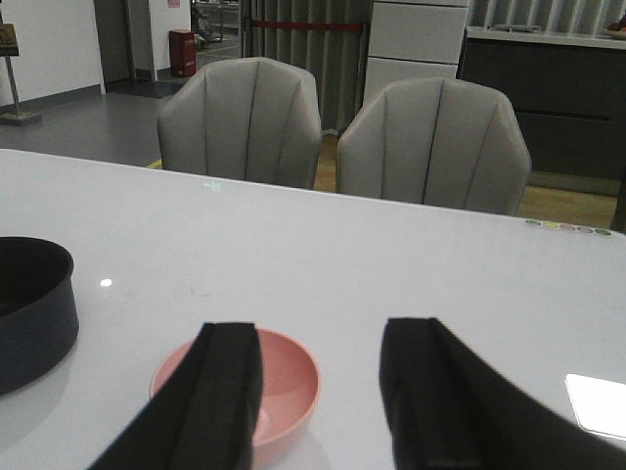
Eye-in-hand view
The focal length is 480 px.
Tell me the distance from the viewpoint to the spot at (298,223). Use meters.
0.795 m
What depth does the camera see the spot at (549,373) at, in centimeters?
50.3 cm
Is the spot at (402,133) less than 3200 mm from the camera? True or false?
true
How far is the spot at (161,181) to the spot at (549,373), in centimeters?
72.7 cm
